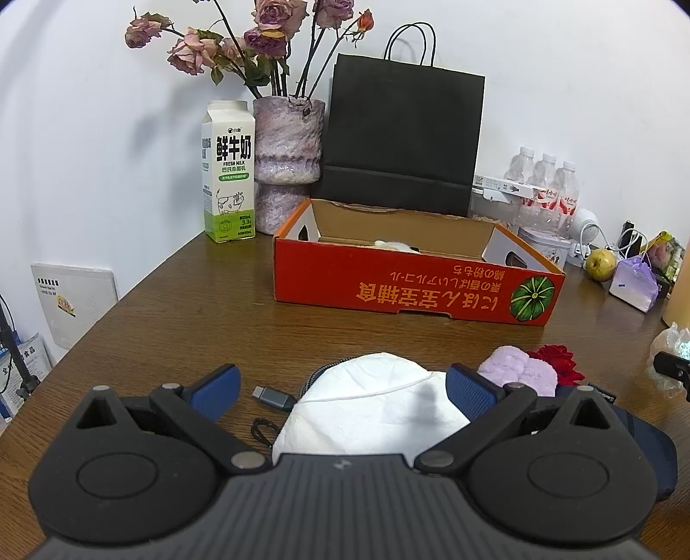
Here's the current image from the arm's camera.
* **distance from camera to the milk carton at (x=229, y=172):** 454 millimetres
* **lens-to-open red cardboard box at (x=414, y=293) distance:** 322 millimetres
* **nearer item, the white pouch at (x=371, y=405) vs pixel (x=472, y=222):** the white pouch at (x=371, y=405)
* **pixel (x=346, y=134)-pixel (x=178, y=187) closer to camera:** pixel (x=346, y=134)
* **the grey USB adapter at (x=274, y=394) depth:** 198 millimetres
